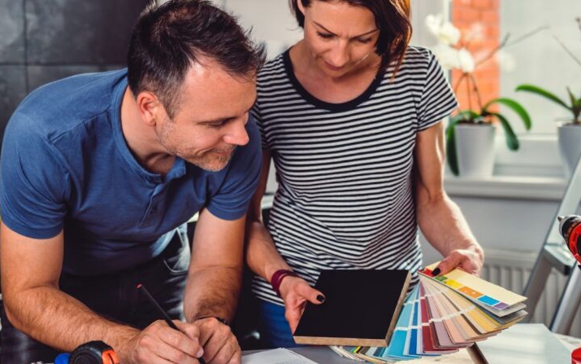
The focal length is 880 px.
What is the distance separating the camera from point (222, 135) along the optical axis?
4.83ft

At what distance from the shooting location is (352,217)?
1.76m

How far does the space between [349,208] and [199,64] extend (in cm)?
50

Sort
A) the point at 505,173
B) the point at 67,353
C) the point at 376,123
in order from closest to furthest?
the point at 67,353 → the point at 376,123 → the point at 505,173

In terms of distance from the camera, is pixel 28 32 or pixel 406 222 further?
pixel 28 32

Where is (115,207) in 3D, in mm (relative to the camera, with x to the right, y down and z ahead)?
(-326, 47, 1641)

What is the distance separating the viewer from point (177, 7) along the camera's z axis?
151 centimetres

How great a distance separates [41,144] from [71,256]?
312 millimetres

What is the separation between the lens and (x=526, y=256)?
2.77 metres

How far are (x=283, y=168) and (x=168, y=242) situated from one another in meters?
0.34

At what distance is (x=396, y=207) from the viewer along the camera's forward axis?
1811 mm

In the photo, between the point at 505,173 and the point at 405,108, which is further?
the point at 505,173

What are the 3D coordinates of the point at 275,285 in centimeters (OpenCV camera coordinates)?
(-3, 19, 164)

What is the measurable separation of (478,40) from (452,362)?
186 cm

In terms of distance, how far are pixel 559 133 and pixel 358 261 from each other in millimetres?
1227

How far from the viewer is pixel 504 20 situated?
3033mm

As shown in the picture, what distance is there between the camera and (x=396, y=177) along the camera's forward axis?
177 cm

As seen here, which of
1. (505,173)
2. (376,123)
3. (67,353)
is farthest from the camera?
(505,173)

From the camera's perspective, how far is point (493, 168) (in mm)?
3027

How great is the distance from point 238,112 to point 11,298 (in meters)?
0.54

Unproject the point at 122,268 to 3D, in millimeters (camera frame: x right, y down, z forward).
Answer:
(-352, 180, 1839)

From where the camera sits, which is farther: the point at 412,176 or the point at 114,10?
the point at 114,10

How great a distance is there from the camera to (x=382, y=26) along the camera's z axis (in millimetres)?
1568
